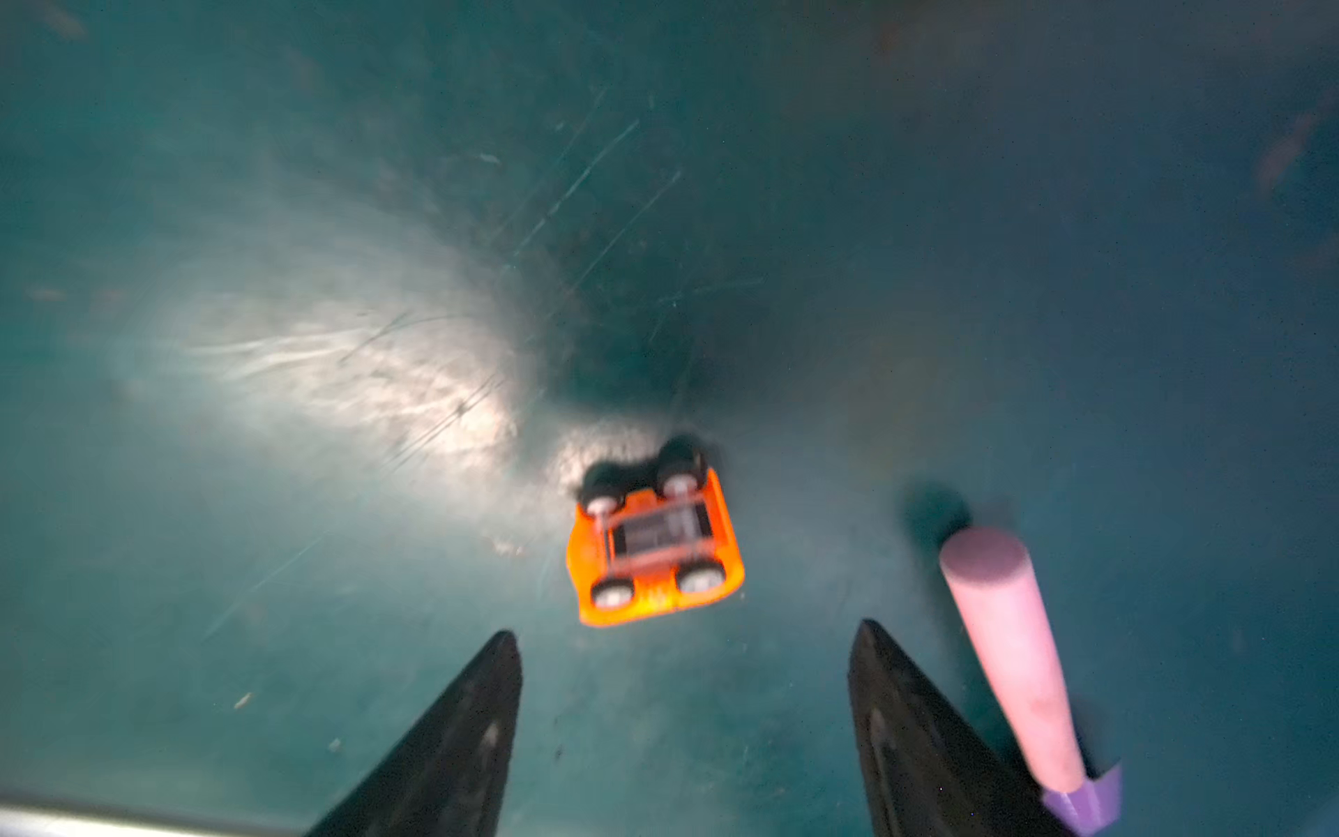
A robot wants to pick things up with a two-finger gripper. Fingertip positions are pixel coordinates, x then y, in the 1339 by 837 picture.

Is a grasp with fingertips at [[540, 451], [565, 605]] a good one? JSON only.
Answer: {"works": false, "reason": "slips"}

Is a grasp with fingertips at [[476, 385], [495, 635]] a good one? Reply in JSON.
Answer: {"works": false, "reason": "misses"}

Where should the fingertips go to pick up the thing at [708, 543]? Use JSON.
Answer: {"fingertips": [[649, 624], [657, 384]]}

